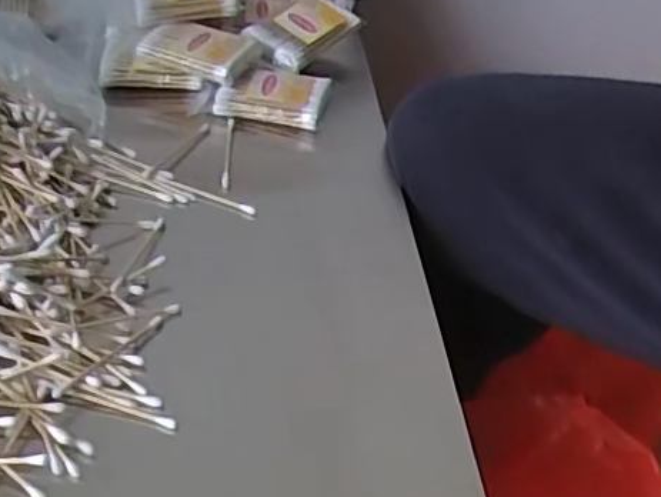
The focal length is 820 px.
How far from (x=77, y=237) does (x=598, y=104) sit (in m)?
0.306

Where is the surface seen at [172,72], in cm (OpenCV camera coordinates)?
(-11.2, -12.4, 57.5)

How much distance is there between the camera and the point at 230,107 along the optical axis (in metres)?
0.559

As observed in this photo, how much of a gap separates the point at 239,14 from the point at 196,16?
0.032 meters

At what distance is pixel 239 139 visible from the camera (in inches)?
22.36

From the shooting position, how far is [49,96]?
52.2 cm

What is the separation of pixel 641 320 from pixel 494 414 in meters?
0.147

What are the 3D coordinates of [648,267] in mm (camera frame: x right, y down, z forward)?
(169, 10, 433)

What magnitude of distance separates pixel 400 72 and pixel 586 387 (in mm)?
390

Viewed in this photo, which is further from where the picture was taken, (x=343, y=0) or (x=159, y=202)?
(x=343, y=0)

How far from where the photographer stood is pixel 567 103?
1.575 ft

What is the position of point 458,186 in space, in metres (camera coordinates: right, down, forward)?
(0.078, -0.037, 0.492)

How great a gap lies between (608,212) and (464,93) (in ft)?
0.385

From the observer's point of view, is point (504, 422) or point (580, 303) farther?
point (504, 422)

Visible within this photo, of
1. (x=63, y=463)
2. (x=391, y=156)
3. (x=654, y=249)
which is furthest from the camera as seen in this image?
(x=391, y=156)

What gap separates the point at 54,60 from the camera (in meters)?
0.532

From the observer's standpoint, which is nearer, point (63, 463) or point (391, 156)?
point (63, 463)

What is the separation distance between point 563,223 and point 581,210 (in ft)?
0.042

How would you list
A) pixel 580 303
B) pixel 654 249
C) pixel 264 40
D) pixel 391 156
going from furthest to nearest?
pixel 264 40 > pixel 391 156 > pixel 580 303 > pixel 654 249

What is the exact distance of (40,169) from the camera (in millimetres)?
473

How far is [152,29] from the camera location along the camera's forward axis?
591 millimetres

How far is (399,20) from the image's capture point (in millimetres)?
754

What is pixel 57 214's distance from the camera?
1.508 ft
